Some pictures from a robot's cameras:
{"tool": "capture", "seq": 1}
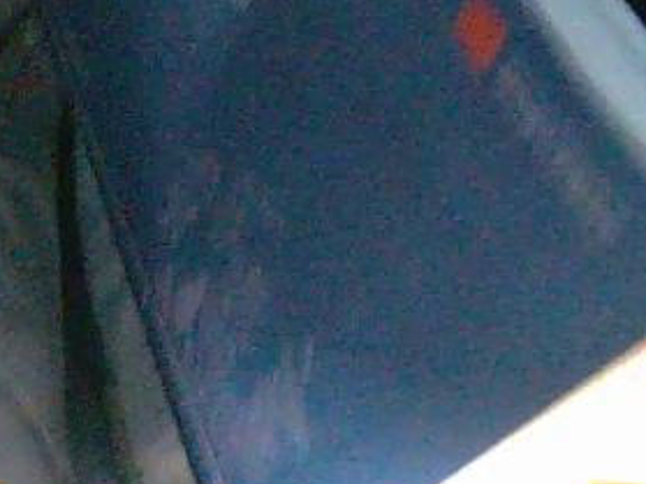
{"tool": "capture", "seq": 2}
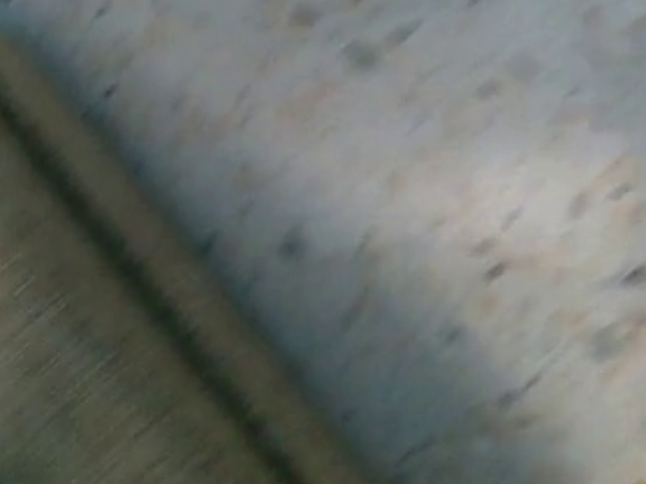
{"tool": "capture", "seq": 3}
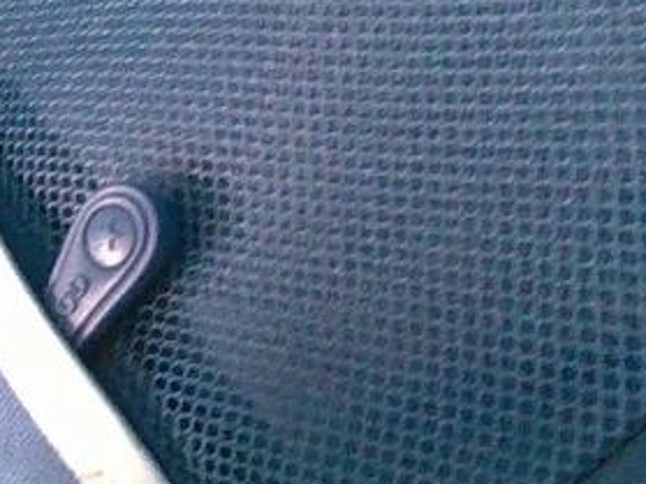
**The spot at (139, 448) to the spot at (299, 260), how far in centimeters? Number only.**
3.1

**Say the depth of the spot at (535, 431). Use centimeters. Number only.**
9.9

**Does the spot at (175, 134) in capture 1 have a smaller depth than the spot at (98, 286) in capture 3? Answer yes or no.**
No.

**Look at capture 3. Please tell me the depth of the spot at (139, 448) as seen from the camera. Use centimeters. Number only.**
11.5

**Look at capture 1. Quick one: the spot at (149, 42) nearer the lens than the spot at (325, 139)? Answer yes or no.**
No.

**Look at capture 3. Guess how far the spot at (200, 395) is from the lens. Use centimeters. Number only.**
11.5

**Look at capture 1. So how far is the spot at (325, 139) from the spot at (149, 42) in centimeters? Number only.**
6.0

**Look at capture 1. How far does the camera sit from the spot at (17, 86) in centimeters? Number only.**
24.1

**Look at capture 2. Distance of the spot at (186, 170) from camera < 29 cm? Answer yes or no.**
Yes.

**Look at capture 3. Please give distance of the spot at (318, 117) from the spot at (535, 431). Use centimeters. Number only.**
4.5

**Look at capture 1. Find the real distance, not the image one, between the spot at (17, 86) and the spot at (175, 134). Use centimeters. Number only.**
10.1

